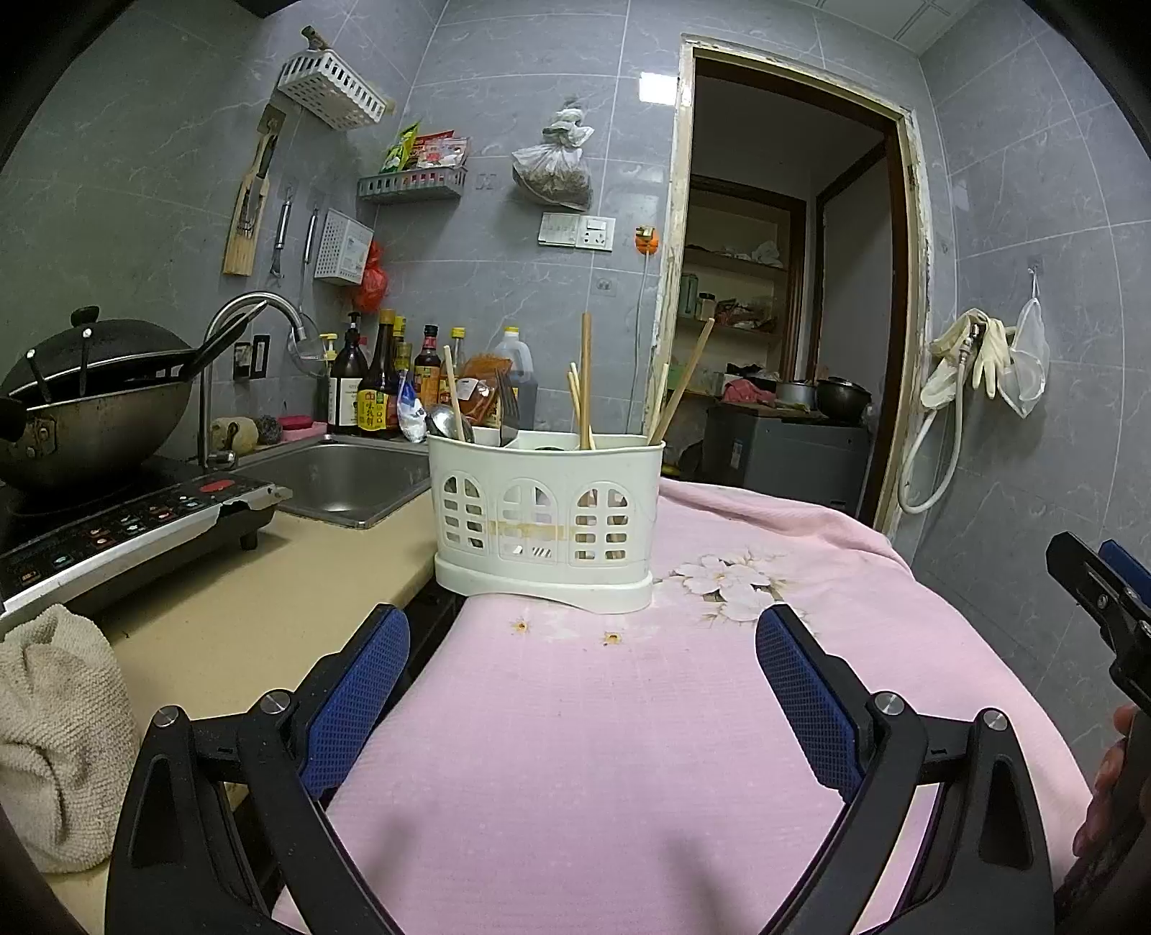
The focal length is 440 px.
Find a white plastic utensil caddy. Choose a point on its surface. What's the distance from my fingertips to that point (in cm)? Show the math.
Where the fingertips would meet: pixel (577, 600), depth ~ 13.1 cm
White plastic utensil caddy: pixel (545, 515), depth ~ 31.3 cm
Ahead = object depth - fingertip depth = 31.3 - 13.1 = 18.2 cm
Right of the fingertips ~ -2.3 cm
Down from the fingertips ~ -1.3 cm
Straight-line distance = sqrt(ahead**2 + right**2 + down**2) = sqrt(18.2**2 + (-2.3)**2 + (-1.3)**2) = 18.4 cm
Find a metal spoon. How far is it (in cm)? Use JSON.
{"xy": [448, 423], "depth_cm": 33.3}
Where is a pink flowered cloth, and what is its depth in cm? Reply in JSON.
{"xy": [648, 756], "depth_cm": 18.5}
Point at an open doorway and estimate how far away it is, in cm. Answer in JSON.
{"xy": [785, 288], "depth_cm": 199.2}
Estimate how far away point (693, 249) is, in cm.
201.0
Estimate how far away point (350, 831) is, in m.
0.12
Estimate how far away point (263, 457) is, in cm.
60.2
